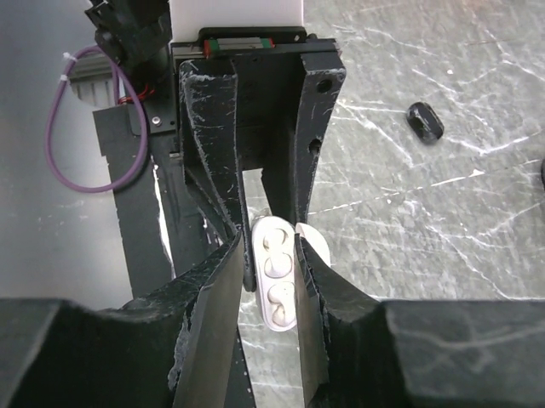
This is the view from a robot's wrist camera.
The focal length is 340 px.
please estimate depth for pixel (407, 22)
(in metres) Its depth is about 0.565 m.
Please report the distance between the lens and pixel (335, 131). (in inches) Approximately 19.9 in.
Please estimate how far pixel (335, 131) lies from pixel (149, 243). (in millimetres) Roughly 309 mm in a straight line.
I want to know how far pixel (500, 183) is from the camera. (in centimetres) It's about 53.4 cm away.
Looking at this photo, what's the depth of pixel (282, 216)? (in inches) About 7.9 in.
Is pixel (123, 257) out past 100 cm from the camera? no
